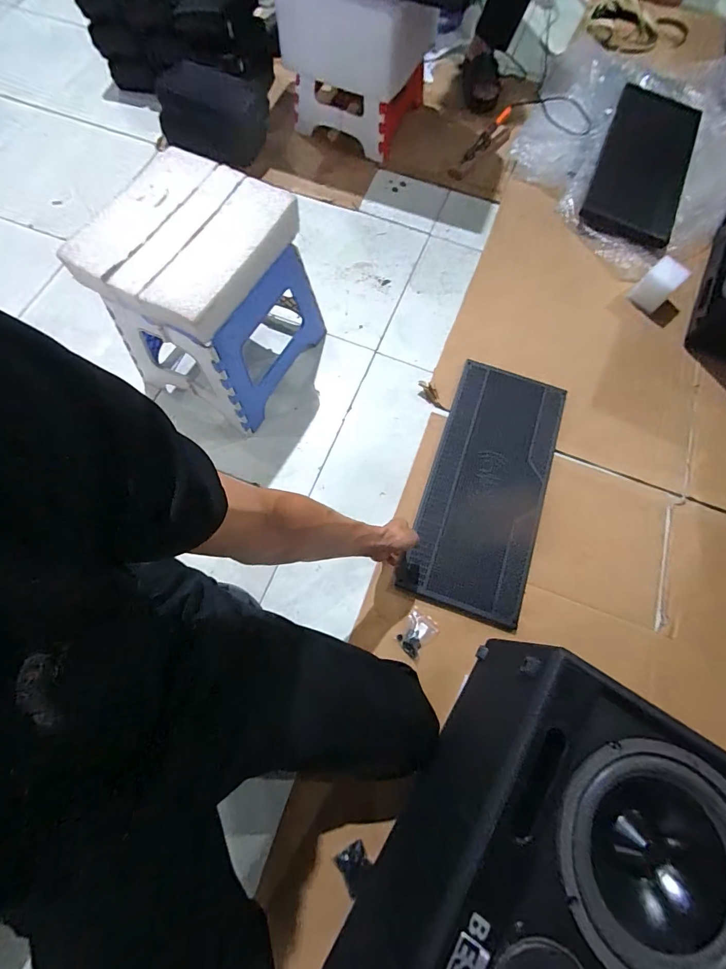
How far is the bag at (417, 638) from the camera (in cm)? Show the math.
Endpoints: (429, 616), (403, 652)
True span ≈ 8.1 cm
Span in the image = √((429 - 403)² + (652 - 616)²) = 44 px
Focal length ≈ 390 px
Distance from the camera = focal length · true span / span in the image = 390 · 8.1 / 44 = 71.8 cm
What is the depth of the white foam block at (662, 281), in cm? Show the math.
Endpoints: (679, 262), (636, 308)
True span ≈ 15.0 cm
Span in the image = √((679 - 636)² + (308 - 262)²) = 63 px
Distance from the camera = focal length · true span / span in the image = 390 · 15.0 / 63 = 92.9 cm
